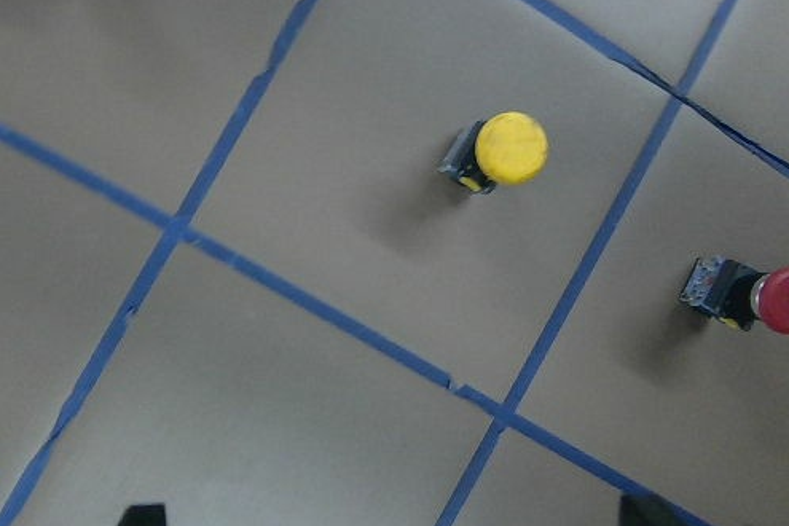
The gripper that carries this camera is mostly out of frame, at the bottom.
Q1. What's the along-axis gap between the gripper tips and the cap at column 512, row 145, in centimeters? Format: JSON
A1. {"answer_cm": 23.8}

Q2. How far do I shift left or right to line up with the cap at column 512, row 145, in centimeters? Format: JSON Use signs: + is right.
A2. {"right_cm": 8.2}

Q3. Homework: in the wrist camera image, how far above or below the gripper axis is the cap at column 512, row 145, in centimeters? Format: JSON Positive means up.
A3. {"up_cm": 9.1}

